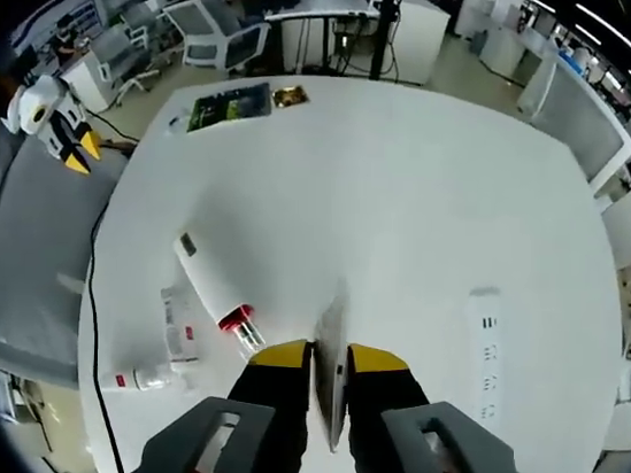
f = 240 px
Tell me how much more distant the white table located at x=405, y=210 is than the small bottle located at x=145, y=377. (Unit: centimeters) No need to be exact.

11

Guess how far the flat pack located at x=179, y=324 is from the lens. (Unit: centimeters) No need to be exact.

21

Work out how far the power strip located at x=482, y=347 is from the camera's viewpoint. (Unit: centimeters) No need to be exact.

23

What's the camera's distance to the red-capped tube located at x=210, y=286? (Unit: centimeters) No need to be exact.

22

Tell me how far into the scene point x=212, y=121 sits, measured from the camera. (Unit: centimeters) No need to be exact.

37

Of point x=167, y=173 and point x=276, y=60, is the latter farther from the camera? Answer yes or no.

yes

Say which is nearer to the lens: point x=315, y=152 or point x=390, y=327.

point x=390, y=327

